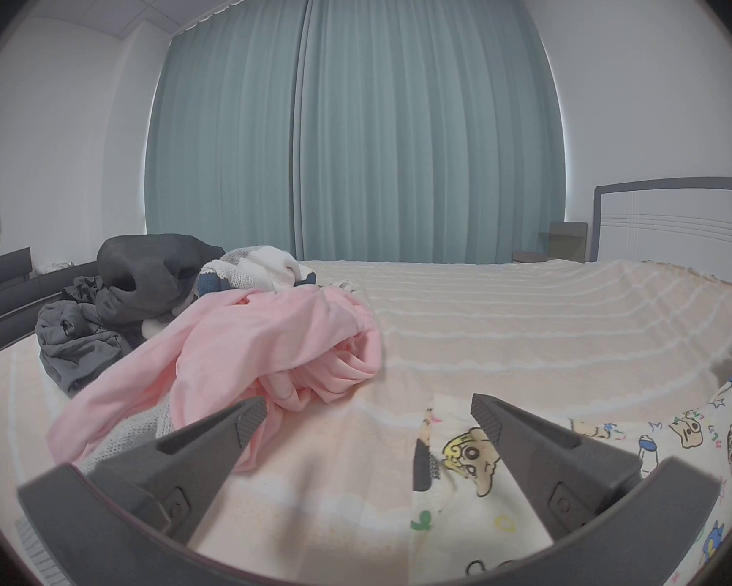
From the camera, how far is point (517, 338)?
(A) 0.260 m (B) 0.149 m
A
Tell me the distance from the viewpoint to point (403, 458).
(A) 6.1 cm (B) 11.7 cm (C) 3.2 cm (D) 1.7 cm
B
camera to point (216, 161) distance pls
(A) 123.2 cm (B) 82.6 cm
A
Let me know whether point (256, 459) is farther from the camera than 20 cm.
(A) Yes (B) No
B
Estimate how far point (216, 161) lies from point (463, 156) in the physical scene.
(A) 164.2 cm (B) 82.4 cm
A
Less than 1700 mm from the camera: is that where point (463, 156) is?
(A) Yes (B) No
A
